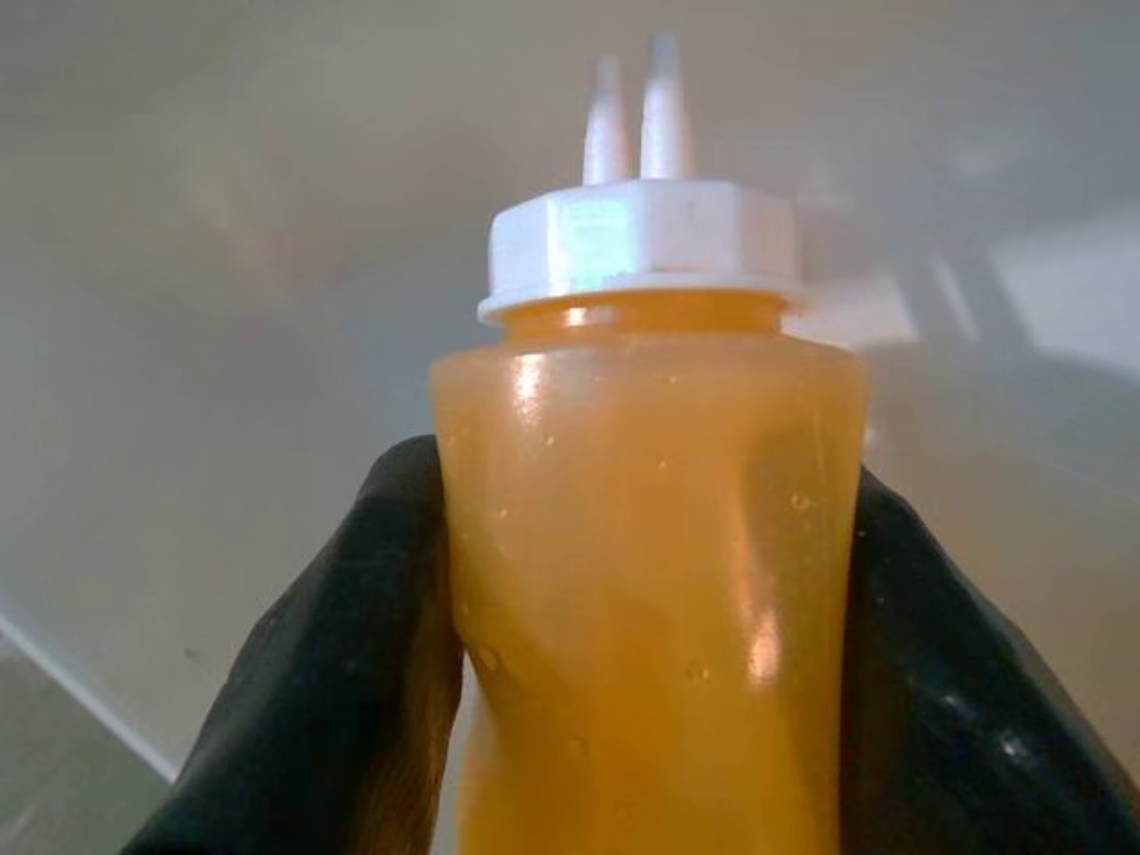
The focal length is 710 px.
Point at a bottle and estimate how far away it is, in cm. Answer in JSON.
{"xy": [651, 449], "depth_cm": 6.4}
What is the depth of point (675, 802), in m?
0.066
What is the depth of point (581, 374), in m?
0.065
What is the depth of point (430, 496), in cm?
7.5
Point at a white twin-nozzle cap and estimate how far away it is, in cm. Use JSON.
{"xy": [663, 230], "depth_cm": 6.7}
